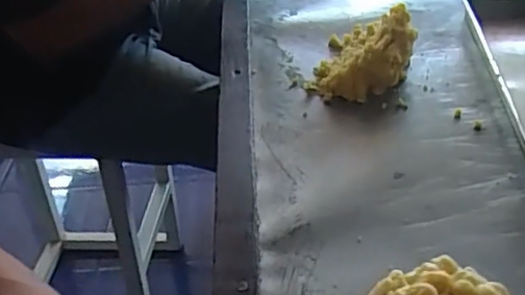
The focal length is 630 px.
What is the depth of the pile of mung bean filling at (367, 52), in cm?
75.6
